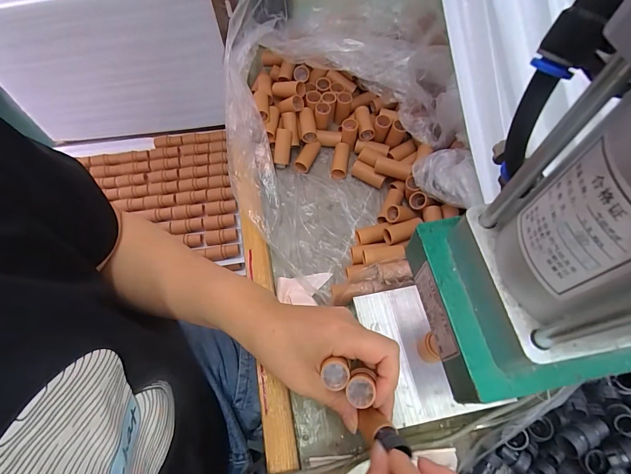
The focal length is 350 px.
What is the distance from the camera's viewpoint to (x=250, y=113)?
0.42 m

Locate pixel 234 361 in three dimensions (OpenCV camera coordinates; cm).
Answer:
(-10.0, 15.4, 43.7)

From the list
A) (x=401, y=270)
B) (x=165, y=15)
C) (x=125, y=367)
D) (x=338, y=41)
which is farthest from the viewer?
(x=165, y=15)

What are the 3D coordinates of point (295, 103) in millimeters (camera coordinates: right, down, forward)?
(-27, -185, 489)

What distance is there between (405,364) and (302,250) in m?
0.18

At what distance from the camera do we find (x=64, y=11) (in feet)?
2.01

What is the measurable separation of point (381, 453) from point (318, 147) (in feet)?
1.22

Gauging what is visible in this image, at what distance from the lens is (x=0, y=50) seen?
0.67 meters

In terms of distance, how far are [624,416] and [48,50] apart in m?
0.98

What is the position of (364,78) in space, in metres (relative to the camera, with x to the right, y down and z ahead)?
(0.061, -0.200, 0.444)

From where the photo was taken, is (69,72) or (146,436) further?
(69,72)

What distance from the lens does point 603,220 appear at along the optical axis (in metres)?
0.10

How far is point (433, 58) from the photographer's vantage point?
1.403 ft

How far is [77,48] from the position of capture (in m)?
0.66

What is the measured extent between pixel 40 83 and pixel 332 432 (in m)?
0.86

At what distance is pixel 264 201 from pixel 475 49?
10.62 inches

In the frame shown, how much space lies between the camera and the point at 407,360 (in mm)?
331

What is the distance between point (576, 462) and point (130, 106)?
924 millimetres

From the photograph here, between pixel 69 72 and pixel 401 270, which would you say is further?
pixel 69 72

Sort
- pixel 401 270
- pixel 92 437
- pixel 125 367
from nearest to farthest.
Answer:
pixel 92 437, pixel 125 367, pixel 401 270

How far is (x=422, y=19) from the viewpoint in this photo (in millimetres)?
437

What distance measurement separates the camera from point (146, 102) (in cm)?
76.1

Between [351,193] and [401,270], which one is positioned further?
[351,193]
